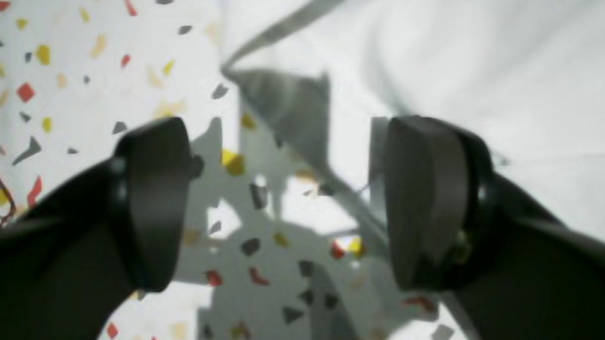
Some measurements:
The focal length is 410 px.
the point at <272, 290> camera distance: 20 centimeters
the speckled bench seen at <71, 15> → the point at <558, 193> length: 26 centimeters
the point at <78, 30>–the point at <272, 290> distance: 18 centimeters
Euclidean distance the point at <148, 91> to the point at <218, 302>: 12 centimeters
